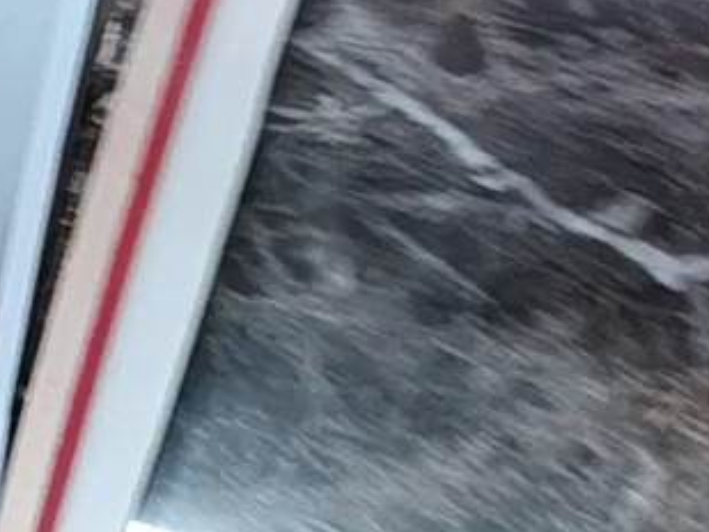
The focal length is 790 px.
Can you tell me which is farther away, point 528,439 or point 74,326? point 74,326
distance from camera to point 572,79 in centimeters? 18.7
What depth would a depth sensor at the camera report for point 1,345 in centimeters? 24.4
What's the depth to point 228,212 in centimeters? 21.9
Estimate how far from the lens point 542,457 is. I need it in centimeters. 18.5
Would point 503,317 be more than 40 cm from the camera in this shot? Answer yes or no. no
